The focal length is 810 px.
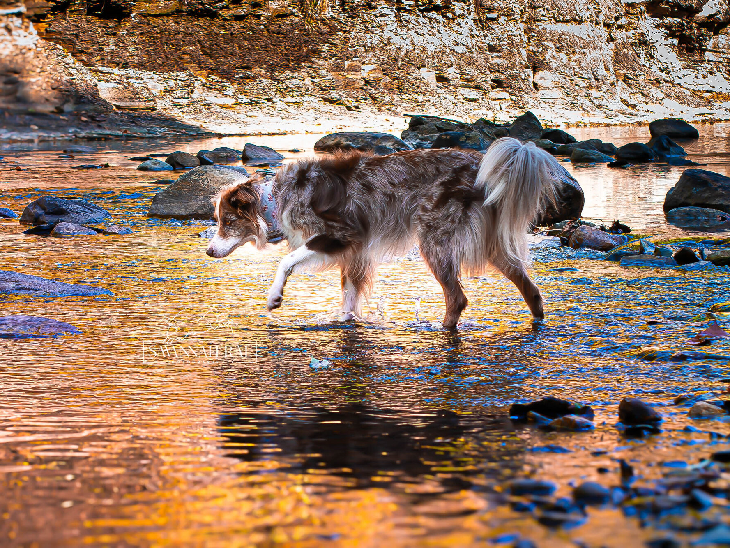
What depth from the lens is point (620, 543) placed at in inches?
99.6

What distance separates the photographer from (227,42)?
60263 millimetres

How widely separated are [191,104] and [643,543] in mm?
50475

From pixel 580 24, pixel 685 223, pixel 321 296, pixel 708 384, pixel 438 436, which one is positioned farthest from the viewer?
pixel 580 24

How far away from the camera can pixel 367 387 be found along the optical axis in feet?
14.9

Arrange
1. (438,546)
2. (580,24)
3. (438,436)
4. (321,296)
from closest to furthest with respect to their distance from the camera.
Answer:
(438,546), (438,436), (321,296), (580,24)

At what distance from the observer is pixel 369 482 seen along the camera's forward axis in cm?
313

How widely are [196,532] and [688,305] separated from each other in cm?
491

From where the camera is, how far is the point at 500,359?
5.19 m

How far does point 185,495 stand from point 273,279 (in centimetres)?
508

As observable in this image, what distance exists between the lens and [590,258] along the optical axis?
8.79 m

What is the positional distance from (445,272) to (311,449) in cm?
311

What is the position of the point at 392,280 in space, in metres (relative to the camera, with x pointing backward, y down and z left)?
(-8.14, 0.06, -0.28)

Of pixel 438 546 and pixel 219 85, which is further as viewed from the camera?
pixel 219 85

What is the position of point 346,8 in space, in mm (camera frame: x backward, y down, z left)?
(-65560, -21482, 1499)

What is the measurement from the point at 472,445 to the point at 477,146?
24550mm

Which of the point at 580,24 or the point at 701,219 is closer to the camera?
the point at 701,219

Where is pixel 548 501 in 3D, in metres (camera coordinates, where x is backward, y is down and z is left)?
(-2.87, 0.80, -0.65)

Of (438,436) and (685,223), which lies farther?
(685,223)

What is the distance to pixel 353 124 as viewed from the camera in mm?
48530

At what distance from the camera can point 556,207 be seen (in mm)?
7023

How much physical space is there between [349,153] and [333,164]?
1.19 feet

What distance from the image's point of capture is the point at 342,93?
182 feet
